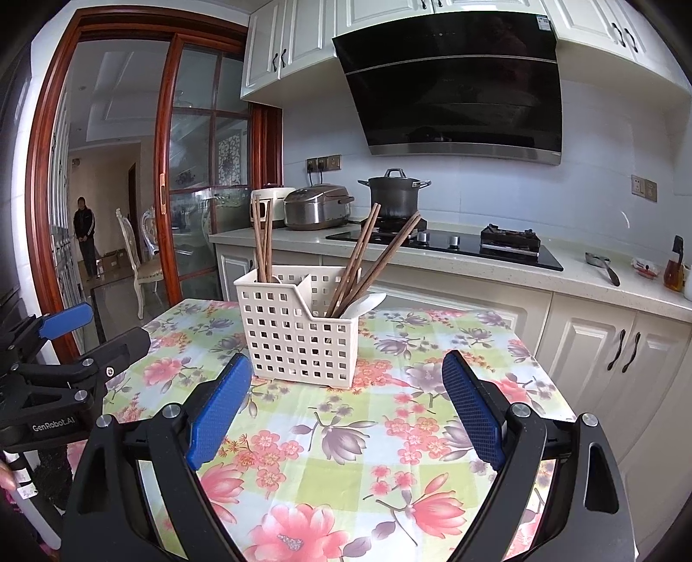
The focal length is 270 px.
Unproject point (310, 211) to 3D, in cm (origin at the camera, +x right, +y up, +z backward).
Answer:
(-17.1, 34.0, -118.2)

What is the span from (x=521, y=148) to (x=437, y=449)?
3.662ft

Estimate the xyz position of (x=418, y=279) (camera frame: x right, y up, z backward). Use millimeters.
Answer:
(201, 20, -749)

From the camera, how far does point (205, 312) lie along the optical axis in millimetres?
572

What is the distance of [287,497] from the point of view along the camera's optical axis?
184mm

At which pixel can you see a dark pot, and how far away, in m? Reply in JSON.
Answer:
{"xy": [394, 192], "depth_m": 0.940}

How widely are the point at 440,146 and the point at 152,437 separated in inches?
49.21

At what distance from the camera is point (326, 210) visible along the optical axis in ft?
3.984

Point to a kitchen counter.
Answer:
(605,285)

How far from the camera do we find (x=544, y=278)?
527 millimetres

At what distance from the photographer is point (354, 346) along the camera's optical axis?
13.94 inches

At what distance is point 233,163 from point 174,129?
492 mm

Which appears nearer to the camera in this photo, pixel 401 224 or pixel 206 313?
pixel 206 313

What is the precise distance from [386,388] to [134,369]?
0.422m

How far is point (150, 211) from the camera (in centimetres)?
267.3

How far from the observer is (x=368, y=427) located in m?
0.275

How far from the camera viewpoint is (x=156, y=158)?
1.025 m

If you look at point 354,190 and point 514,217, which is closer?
point 514,217

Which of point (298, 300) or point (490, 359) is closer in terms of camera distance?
point (298, 300)
